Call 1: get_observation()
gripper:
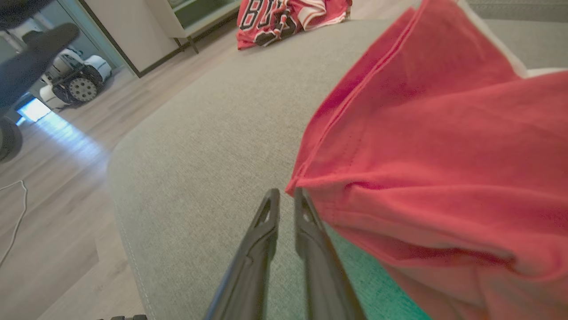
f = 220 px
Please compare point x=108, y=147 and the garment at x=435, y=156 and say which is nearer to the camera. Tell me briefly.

The garment at x=435, y=156, it seems.

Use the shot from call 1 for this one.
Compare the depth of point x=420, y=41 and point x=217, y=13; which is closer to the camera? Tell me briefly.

That would be point x=420, y=41.

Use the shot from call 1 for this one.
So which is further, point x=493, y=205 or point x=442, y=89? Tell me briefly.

The more distant is point x=442, y=89.

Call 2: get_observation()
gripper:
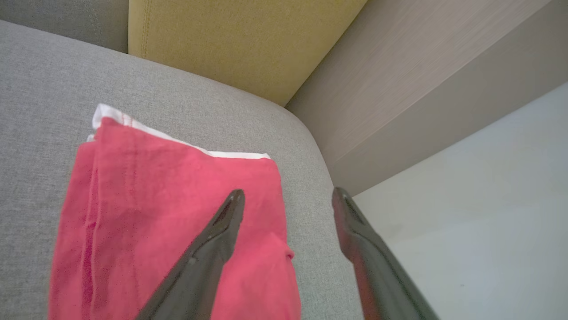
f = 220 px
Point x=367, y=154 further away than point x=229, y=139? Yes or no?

Yes.

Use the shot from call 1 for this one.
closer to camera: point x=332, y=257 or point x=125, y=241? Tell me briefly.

Point x=332, y=257.

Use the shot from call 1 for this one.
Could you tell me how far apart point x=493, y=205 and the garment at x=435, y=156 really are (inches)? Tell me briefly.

Best guess: 1.1 in.

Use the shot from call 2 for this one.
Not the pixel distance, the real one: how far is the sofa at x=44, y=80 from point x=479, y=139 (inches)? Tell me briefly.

Roughly 23.8 in.

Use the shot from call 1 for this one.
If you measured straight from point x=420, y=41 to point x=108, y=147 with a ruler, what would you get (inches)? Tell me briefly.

Straight line: 60.6 in.

